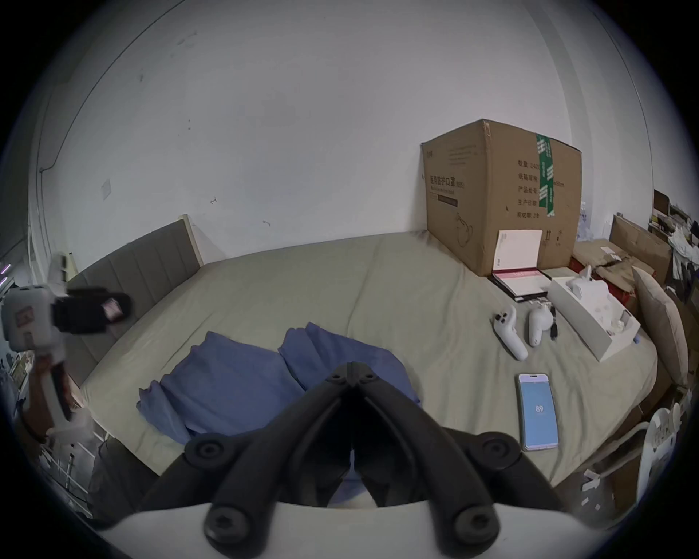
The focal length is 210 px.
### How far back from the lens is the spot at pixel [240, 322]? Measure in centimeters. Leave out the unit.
54.6

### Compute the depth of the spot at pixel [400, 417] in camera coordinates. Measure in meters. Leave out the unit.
0.062

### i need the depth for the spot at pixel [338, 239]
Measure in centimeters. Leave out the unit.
118.2

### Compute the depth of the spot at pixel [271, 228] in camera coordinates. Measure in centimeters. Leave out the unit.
114.7

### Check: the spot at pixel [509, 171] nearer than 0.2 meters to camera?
No.

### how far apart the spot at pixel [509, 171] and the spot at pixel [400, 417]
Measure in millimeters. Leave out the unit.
704

